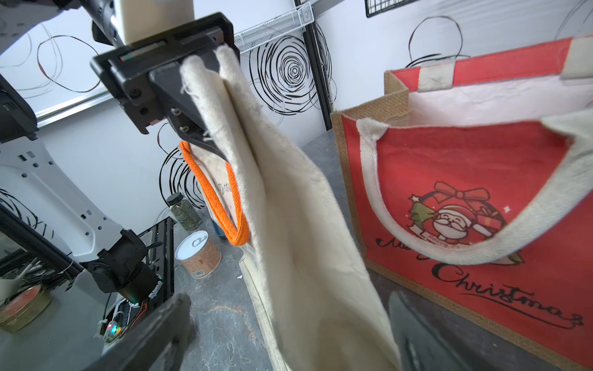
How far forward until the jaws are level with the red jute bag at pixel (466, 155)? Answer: The red jute bag at pixel (466, 155): 11 cm.
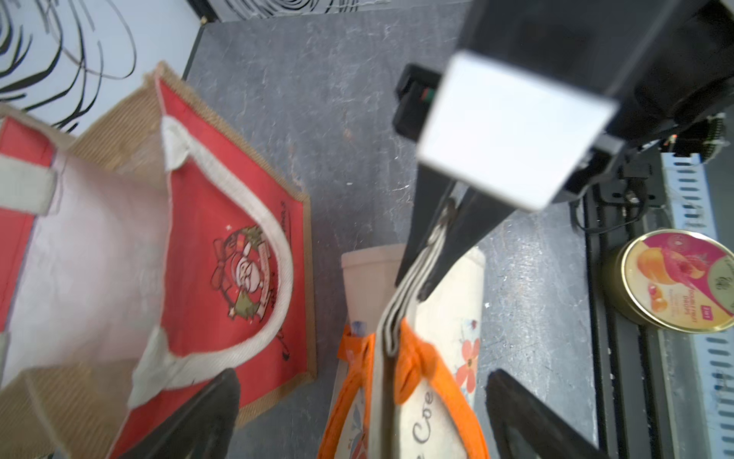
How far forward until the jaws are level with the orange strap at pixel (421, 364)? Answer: The orange strap at pixel (421, 364): 2 cm.
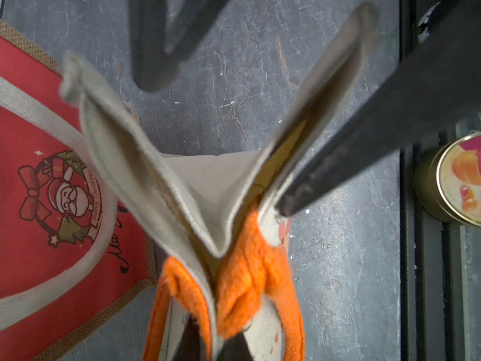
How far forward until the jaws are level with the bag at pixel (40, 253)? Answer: The bag at pixel (40, 253): 7 cm.
